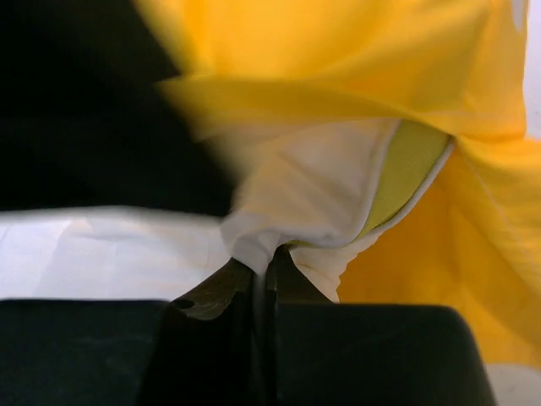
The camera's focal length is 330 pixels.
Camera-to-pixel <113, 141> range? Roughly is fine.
Its depth is about 6 cm.
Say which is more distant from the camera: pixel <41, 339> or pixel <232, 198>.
pixel <232, 198>
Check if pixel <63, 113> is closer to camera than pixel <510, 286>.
Yep
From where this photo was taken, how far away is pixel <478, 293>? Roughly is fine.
That's 21 cm.
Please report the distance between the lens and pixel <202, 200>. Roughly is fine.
I'd estimate 8 cm.
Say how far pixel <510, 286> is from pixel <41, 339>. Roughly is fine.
Close to 24 cm.
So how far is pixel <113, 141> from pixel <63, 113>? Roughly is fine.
Straight line: 1 cm.
